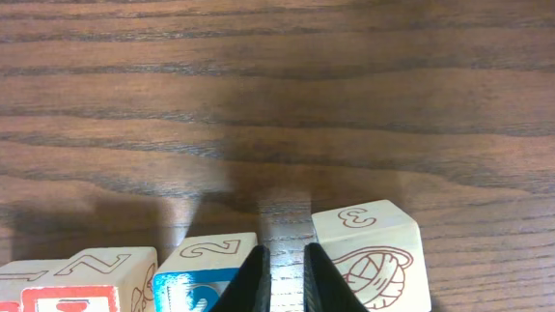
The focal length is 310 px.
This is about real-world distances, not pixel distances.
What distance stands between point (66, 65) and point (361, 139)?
0.115 metres

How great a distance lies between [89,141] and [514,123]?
164 millimetres

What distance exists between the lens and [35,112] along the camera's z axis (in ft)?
0.395

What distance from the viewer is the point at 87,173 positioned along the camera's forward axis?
12.3cm

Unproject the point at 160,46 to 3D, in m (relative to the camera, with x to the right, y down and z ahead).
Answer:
(-0.044, -0.041, 0.117)

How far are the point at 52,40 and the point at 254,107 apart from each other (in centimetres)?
8.0

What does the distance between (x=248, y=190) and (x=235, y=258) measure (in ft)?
0.094

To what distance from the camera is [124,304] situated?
0.099 metres

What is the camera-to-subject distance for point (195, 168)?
4.78 inches

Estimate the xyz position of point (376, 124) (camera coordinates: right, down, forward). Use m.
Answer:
(0.038, -0.012, 0.118)

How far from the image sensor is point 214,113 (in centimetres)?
11.9

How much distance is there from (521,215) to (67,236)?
0.591 feet

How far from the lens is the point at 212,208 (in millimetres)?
123

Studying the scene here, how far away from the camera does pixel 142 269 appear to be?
0.112 metres

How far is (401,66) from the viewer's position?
116mm

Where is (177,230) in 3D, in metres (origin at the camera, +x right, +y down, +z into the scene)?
(-0.039, 0.029, 0.124)

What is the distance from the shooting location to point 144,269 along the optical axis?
113 mm

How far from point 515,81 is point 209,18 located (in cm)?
11.8
